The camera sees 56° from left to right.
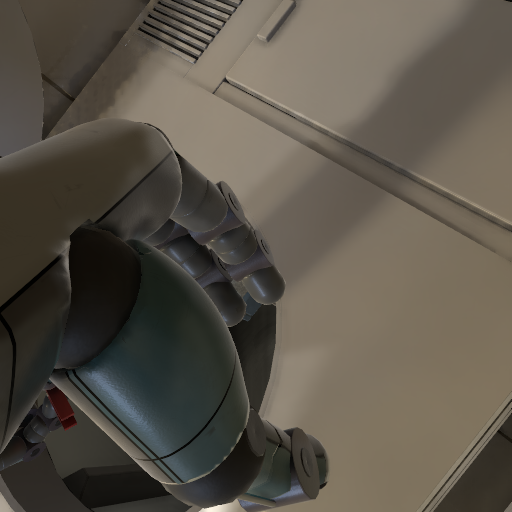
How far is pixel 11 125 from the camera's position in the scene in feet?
1.761

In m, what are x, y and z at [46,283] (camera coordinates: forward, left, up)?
(0.083, 0.036, -0.005)

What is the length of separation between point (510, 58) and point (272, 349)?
631mm

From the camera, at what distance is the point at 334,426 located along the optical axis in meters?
0.351

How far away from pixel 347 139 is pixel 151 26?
362mm

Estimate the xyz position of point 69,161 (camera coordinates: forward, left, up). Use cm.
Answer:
(10.4, 4.1, 2.1)

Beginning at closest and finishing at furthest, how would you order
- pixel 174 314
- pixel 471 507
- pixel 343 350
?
pixel 174 314 < pixel 343 350 < pixel 471 507

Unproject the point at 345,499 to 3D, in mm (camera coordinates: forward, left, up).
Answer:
(333, -62, -170)

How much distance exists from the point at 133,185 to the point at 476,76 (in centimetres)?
36.3

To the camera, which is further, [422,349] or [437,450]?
[422,349]

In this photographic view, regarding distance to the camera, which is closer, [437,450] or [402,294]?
[437,450]

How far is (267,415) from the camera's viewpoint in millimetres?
376

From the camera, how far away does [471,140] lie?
37.2 cm

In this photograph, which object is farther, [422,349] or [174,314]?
[422,349]

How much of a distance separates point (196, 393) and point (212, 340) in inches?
0.47

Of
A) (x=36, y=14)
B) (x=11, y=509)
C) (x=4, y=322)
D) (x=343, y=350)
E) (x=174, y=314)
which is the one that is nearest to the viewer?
(x=4, y=322)

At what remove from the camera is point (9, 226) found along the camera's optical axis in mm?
82

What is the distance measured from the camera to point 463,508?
0.833 metres

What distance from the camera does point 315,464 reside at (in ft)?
0.546

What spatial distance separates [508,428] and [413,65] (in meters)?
0.704

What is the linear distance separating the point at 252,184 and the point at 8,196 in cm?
37.5

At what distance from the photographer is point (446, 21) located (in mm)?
416

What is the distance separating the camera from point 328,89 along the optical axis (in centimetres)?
44.9
